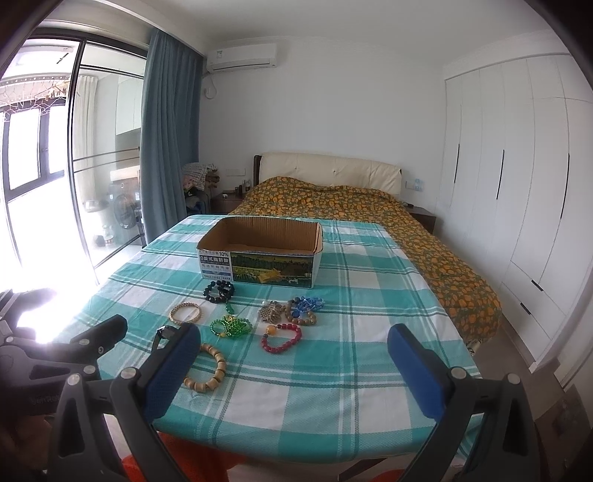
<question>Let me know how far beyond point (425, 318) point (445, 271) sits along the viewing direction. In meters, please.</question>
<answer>The camera's distance to point (445, 271) is greater than its distance to point (425, 318) by 0.736 metres.</answer>
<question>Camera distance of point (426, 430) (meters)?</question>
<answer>The distance between the lens and point (426, 430) is 0.188 metres.</answer>
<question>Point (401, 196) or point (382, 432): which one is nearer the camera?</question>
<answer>Depth-wise, of point (401, 196) and point (382, 432), the nearer is point (382, 432).</answer>
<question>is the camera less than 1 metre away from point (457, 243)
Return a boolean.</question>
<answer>false</answer>
